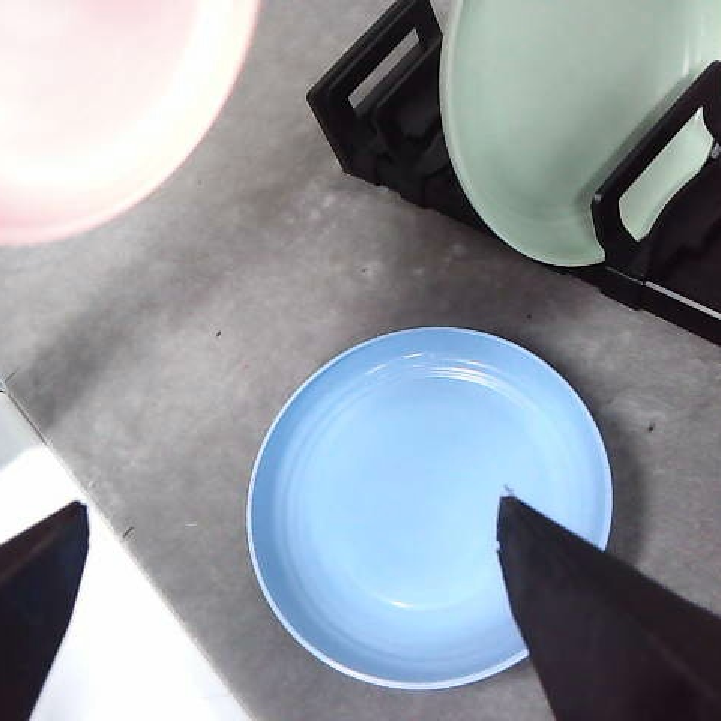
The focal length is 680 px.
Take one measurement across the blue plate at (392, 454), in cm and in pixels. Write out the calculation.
Actual span ≈ 19.4 cm
Edge pixels: (315, 656), (530, 355)
Apparent span = √((530 − 315)² + (656 − 355)²) = 370 px
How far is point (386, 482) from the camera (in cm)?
39.3
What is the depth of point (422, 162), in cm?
48.1
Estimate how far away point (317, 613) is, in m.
0.368
